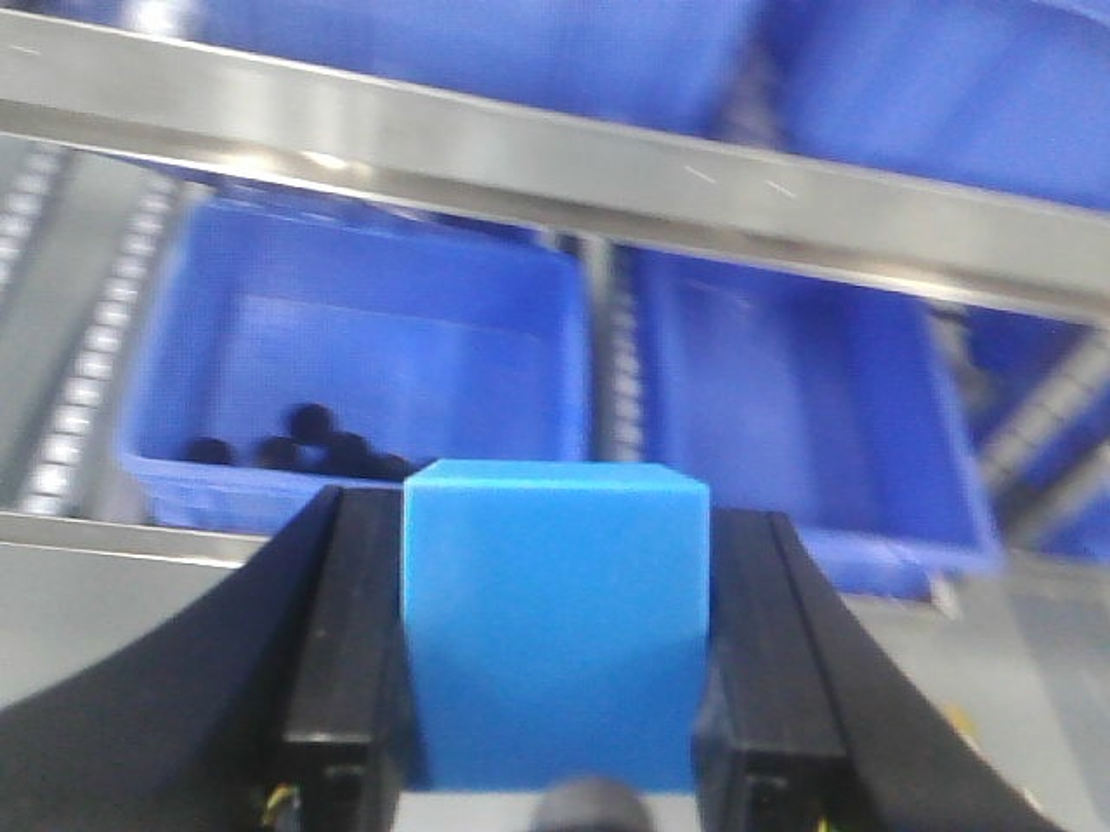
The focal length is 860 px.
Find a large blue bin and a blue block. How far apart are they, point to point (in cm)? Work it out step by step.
Large blue bin: pixel (637, 61), depth ≈ 53.9 cm
Blue block: pixel (557, 576), depth ≈ 9.9 cm
Difference in the image plane ≈ 23.2 cm
Depth difference = 53.9 - 9.9 = 44.0 cm
Total distance = sqrt(difference in the image plane^2 + depth difference^2) = sqrt(23.2^2 + 44.0^2) = 49.7 cm
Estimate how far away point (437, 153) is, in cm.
56.7
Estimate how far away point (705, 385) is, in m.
1.21
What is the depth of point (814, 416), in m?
1.21
